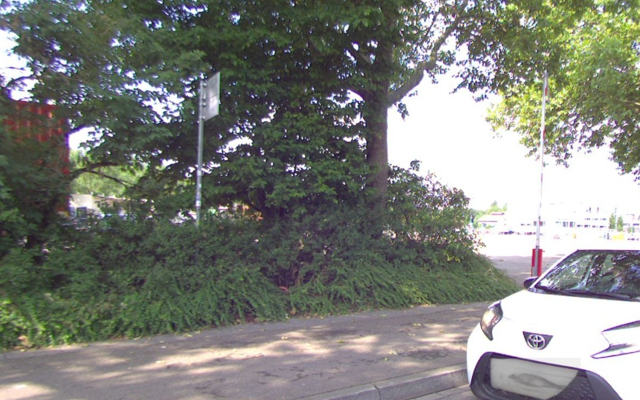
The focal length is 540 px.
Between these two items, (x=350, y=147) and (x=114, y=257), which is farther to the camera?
(x=350, y=147)

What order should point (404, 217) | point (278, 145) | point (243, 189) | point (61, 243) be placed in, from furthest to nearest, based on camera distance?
point (404, 217), point (243, 189), point (278, 145), point (61, 243)

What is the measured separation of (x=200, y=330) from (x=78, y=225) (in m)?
1.95

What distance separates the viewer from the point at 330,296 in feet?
28.3

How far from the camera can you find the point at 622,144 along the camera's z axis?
1038 inches

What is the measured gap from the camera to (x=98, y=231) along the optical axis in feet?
23.8

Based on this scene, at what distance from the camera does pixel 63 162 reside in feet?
23.9

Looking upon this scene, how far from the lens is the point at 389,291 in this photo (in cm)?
922

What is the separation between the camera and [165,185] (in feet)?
27.5

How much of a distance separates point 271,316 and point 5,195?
144 inches

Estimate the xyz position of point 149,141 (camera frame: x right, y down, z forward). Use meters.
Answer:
(-2.54, -0.83, 8.46)

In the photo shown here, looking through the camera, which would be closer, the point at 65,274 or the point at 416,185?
the point at 65,274

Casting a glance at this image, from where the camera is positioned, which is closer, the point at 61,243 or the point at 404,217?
the point at 61,243

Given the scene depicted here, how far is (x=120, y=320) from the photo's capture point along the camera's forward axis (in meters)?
6.64

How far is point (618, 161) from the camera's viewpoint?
26417 mm

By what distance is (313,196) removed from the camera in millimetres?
9056

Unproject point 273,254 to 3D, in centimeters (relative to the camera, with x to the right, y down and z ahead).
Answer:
(-71, 81, 832)

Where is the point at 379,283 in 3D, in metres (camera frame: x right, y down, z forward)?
(1.04, 1.39, 9.17)

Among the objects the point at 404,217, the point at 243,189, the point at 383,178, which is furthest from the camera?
the point at 383,178

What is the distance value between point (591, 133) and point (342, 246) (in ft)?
78.8

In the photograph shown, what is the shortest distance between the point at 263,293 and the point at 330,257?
4.28 ft

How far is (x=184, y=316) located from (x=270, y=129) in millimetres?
3131

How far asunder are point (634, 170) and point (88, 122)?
29.6 m
